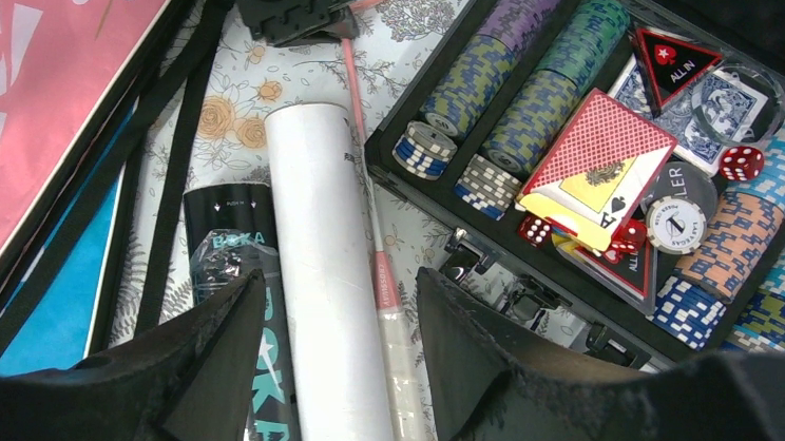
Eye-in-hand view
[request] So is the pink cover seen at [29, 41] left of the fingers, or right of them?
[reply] Left
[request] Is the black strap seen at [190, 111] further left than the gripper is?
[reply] Yes
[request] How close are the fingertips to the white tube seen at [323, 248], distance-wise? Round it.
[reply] 0.17 m
